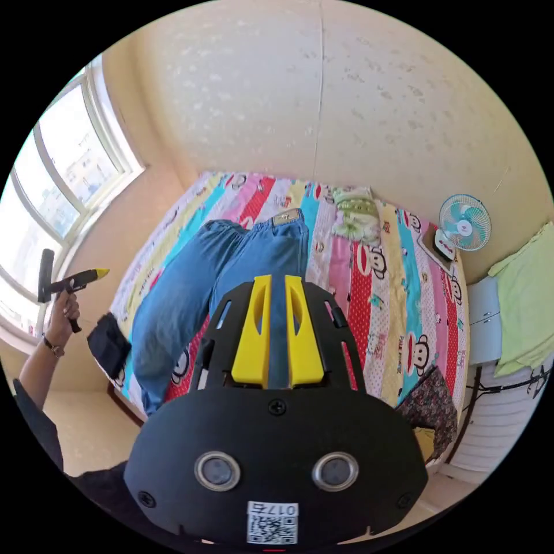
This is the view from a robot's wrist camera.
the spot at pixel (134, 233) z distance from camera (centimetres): 110.2
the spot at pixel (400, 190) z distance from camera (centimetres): 75.1
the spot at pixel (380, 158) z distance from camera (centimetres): 65.5
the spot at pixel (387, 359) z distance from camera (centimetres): 53.9
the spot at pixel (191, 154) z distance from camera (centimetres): 103.8
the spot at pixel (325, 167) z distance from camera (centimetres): 86.9
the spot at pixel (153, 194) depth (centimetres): 116.9
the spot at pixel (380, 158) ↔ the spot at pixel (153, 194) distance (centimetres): 186.8
